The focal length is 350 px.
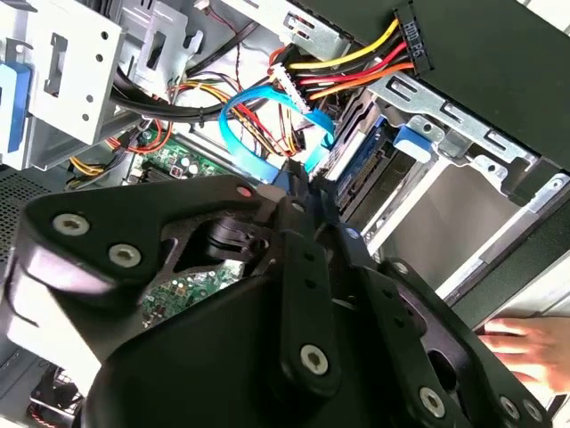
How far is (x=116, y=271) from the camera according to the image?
0.217ft

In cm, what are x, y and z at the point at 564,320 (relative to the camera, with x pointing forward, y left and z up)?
(38.0, -30.6, -11.8)

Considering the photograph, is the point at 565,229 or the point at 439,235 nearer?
the point at 565,229

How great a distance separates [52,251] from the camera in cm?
6.4

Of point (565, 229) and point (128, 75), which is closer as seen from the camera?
point (565, 229)

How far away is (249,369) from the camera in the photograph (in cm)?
6.5

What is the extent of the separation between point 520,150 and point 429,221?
0.442ft

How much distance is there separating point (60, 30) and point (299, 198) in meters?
0.13

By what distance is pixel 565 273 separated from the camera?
1.193ft

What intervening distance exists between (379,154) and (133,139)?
0.760 feet

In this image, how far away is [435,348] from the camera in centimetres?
10.0

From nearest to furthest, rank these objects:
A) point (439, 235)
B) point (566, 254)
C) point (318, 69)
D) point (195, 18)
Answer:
point (318, 69)
point (566, 254)
point (439, 235)
point (195, 18)

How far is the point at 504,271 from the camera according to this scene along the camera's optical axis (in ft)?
0.55

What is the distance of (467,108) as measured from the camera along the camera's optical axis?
0.466 ft

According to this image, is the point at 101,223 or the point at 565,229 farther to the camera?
the point at 565,229

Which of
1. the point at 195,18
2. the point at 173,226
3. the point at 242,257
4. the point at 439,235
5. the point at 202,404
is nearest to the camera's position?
the point at 202,404

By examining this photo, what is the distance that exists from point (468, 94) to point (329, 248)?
0.264ft

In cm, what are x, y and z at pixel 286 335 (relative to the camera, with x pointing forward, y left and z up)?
(6.6, 0.0, -2.3)

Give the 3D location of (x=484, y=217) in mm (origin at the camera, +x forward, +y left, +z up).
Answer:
(193, -111, -2)

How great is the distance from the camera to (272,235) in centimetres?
11.0

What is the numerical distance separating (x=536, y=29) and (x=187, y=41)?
8.27 inches

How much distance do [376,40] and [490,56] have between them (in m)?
0.04

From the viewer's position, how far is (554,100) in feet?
0.43
